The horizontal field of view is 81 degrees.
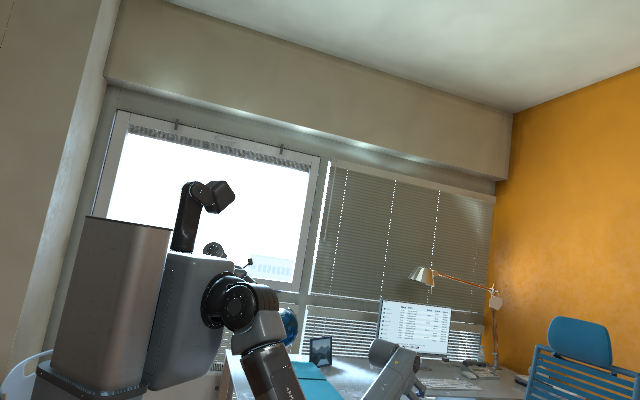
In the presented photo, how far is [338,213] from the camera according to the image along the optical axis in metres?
2.665

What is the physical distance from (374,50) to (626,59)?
1.476 m

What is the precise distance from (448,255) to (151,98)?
7.886 feet

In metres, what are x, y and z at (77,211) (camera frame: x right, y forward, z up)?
(-1.423, 2.186, -0.067)

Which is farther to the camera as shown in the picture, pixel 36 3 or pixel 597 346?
pixel 36 3

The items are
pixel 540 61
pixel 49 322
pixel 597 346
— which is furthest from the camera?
pixel 540 61

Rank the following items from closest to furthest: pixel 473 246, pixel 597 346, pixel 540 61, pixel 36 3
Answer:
1. pixel 597 346
2. pixel 36 3
3. pixel 540 61
4. pixel 473 246

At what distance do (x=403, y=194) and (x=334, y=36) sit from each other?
123.0 centimetres

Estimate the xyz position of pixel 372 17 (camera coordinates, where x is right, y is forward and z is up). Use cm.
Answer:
(30.5, 216.2, 105.9)

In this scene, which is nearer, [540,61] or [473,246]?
[540,61]

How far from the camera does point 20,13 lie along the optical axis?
1825 millimetres

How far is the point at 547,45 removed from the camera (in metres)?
2.168

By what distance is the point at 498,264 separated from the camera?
2.960 m

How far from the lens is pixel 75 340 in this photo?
0.769 m

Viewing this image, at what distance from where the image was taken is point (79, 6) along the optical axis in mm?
1909

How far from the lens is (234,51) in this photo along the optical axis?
2.424m

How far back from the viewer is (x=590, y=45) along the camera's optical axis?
2.109 m

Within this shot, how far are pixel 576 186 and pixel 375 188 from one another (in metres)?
1.319

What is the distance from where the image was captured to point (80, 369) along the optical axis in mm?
745

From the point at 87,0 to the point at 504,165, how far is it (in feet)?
9.910

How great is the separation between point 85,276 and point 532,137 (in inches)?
120.43

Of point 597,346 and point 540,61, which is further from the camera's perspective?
point 540,61

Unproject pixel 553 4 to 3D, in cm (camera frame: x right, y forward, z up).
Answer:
(115.8, 184.8, 97.0)
